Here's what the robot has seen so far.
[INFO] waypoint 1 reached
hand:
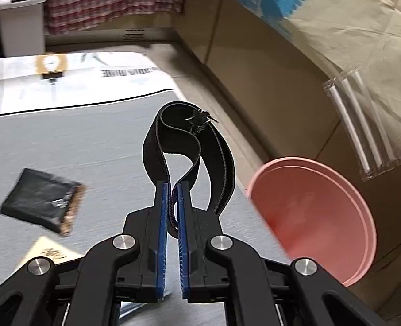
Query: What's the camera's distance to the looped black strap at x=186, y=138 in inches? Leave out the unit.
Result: 5.1
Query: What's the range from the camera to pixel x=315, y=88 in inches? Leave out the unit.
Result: 23.1
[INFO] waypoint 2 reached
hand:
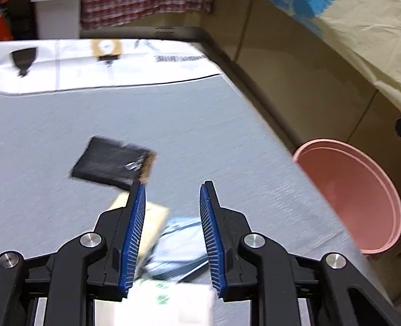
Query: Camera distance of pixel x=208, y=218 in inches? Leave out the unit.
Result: 3.8
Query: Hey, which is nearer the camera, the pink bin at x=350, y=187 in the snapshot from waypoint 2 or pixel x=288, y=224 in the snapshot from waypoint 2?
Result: pixel x=288, y=224 in the snapshot from waypoint 2
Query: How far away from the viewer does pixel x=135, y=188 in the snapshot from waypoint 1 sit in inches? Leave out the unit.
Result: 12.5
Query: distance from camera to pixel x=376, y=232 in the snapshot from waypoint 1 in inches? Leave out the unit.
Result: 19.3
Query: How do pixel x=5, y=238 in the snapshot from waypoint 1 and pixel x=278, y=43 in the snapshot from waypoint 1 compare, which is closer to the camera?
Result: pixel x=5, y=238 in the snapshot from waypoint 1
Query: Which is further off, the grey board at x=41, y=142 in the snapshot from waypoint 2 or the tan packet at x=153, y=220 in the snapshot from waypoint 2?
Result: grey board
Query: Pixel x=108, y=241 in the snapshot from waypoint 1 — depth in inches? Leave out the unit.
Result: 3.2
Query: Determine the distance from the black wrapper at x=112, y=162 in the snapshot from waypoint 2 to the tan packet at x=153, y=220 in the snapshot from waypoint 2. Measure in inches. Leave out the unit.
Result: 4.1
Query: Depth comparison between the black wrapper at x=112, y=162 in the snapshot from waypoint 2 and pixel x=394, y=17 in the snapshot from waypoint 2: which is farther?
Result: pixel x=394, y=17 in the snapshot from waypoint 2
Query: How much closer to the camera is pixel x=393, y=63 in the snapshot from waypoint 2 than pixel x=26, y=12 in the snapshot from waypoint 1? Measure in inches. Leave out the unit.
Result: 10.4
